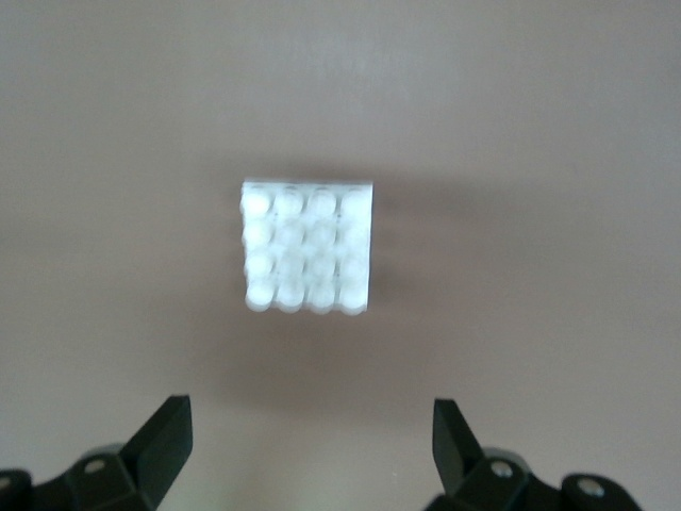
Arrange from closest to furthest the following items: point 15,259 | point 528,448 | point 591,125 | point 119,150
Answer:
point 591,125 → point 119,150 → point 15,259 → point 528,448

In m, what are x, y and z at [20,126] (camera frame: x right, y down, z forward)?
(-0.316, -0.128, 0.400)

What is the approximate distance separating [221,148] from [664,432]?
0.598 m

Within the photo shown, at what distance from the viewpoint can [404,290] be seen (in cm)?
44.1

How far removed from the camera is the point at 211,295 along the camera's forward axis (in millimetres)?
452

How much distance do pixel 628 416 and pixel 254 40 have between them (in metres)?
0.577

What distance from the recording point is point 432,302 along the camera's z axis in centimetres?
44.4

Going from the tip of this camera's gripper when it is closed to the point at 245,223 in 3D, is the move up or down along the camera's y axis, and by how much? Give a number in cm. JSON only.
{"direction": "up", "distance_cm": 9.4}

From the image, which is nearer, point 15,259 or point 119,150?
point 119,150

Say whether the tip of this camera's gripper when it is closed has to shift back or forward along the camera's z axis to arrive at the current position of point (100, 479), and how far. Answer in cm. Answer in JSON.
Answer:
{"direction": "back", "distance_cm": 6.1}

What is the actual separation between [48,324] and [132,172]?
215 millimetres

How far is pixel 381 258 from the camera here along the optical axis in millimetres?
431

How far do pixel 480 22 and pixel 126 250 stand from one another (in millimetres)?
412

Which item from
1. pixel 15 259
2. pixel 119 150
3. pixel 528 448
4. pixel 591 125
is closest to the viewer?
pixel 591 125

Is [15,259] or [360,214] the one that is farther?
[15,259]

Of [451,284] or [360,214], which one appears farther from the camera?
[451,284]

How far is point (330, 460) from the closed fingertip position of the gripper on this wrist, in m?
0.407

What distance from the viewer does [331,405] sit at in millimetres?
492

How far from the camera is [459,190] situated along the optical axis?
15.91 inches

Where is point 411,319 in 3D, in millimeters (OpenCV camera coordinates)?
(75, 69, 452)

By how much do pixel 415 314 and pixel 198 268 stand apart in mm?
240

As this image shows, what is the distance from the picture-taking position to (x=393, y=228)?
420 millimetres

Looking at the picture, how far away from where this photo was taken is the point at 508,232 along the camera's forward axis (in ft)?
1.365

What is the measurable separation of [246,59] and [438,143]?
0.636ft

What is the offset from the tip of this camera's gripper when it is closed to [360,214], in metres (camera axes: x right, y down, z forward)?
(0.027, -0.101, 0.236)

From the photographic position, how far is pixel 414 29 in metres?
0.360

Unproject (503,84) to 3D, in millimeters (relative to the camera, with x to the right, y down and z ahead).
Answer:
(146, -157, 372)
